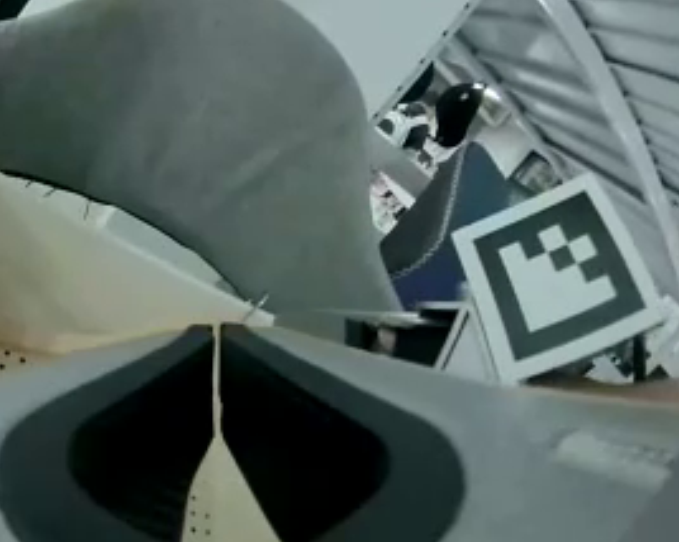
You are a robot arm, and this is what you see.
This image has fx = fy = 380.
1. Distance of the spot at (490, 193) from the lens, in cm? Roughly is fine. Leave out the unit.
64
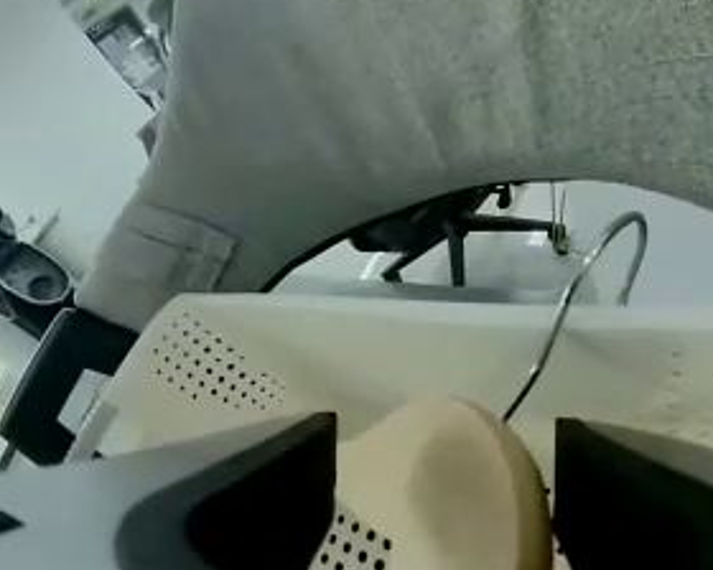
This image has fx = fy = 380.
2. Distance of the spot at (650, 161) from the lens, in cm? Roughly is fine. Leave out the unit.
12
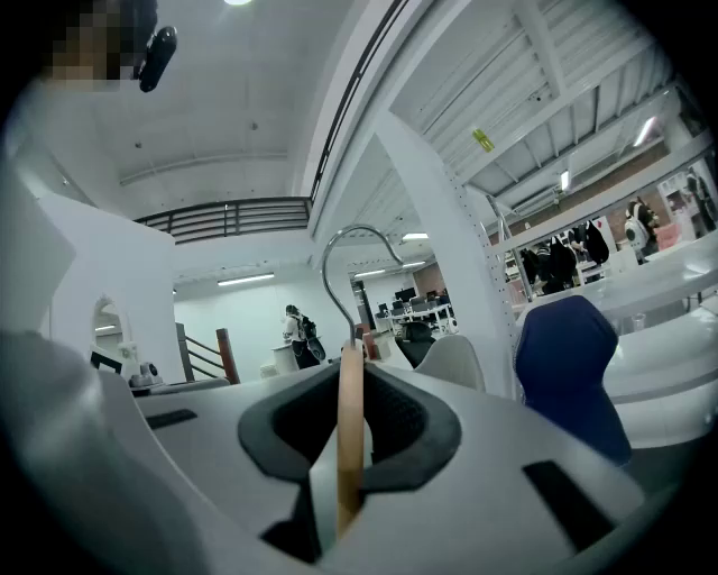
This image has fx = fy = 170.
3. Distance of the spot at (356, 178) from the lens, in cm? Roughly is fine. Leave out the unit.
165
